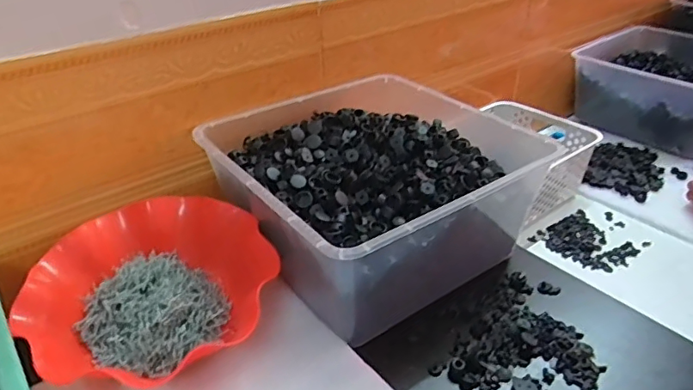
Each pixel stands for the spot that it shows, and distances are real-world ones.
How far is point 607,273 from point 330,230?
19.65 inches

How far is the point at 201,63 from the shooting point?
0.59 meters

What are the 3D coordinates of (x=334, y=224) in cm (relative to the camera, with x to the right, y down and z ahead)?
(-1.1, 2.7, 48.2)

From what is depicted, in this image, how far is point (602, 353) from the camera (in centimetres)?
50.1

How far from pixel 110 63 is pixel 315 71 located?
25.9 centimetres

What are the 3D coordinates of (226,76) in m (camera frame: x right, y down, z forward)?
(-0.139, -0.137, 0.615)

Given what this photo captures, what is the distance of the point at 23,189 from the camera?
0.52 meters

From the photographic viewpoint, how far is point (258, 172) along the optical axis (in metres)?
0.55

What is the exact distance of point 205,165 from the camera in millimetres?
617

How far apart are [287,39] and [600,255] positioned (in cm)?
55.2

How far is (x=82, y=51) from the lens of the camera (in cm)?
50.8

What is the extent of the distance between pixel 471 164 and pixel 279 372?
0.29m

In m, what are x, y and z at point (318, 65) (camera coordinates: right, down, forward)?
(-0.037, -0.170, 0.694)

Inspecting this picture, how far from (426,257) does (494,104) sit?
60.0 cm

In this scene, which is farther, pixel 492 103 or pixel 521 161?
pixel 492 103

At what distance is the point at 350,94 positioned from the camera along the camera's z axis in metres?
0.71

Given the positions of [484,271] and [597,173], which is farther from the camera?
[597,173]

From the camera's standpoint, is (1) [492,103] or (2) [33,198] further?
(1) [492,103]

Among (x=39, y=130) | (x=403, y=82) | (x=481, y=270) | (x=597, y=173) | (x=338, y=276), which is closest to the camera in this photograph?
(x=338, y=276)

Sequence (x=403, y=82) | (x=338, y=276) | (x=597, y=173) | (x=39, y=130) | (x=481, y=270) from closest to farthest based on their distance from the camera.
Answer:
(x=338, y=276)
(x=39, y=130)
(x=481, y=270)
(x=403, y=82)
(x=597, y=173)

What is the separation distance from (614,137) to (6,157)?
41.00 inches

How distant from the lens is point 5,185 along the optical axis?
0.51m

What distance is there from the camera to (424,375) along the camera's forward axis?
484 millimetres
